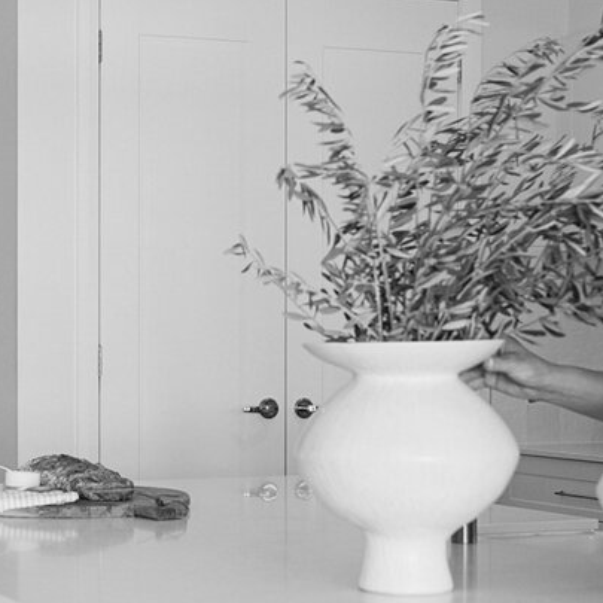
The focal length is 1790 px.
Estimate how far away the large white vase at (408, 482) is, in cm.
225.2
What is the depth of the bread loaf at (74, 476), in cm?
369.3
